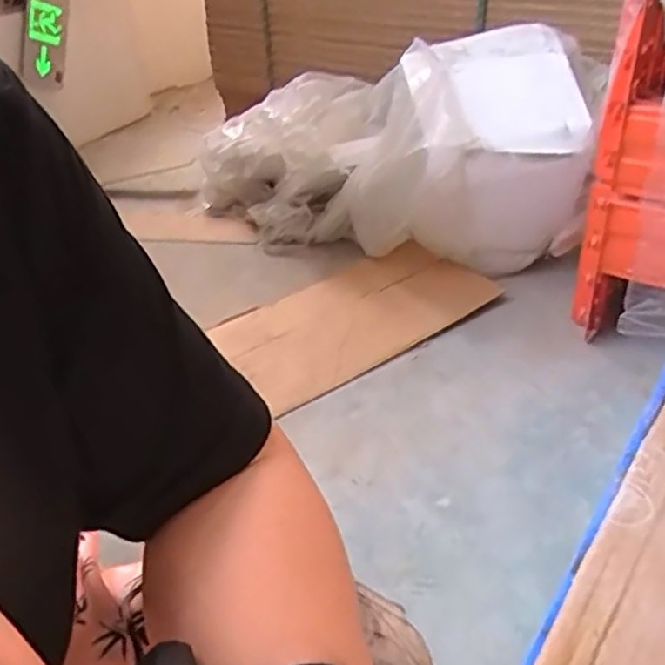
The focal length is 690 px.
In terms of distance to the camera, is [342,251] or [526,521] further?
[342,251]

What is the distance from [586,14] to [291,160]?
64.1cm

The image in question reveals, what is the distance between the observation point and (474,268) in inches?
55.37

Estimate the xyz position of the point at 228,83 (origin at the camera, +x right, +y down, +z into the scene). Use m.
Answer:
(-0.302, -0.724, 2.010)

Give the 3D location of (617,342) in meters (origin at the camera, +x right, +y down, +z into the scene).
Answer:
(0.497, 0.017, 1.206)

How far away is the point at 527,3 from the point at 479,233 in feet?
1.747

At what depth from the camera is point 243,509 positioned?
31.0cm

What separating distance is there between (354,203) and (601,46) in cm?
55.6

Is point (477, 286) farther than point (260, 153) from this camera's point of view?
No

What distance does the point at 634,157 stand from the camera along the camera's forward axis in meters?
1.002

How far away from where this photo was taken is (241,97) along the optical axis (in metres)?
2.027

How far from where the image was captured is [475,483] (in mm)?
1016

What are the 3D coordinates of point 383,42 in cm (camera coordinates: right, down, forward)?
(12.2, -69.7, 166.1)

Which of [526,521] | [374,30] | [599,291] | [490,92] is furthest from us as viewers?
[374,30]

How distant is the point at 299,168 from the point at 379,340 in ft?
1.380

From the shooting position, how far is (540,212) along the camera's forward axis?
1.325 m

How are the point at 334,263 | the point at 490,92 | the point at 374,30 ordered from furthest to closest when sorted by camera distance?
the point at 374,30 > the point at 334,263 > the point at 490,92

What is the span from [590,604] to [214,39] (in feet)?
5.881

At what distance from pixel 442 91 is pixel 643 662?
985 mm

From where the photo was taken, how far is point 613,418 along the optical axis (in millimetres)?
1088

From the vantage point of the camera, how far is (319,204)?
1.575 m

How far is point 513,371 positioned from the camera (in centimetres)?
122.3

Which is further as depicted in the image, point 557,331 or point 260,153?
point 260,153
